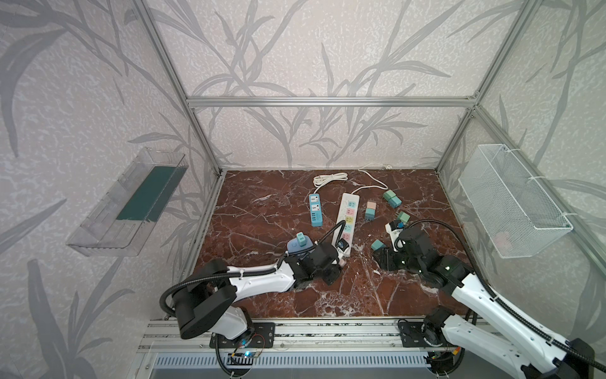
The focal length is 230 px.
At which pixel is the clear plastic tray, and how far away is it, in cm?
(151, 183), 74.8 cm
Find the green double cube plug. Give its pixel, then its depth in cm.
(394, 201), 108.2 cm
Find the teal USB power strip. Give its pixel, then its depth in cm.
(314, 199), 108.9 cm
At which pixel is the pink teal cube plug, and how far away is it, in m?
(370, 213), 1.046 m
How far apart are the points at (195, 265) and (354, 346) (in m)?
0.655
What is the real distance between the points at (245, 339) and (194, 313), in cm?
30.7
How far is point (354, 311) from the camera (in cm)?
80.7
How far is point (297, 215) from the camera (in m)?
1.072
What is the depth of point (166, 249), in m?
0.878
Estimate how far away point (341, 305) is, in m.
0.820
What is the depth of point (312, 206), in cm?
106.1
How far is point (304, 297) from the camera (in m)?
0.837
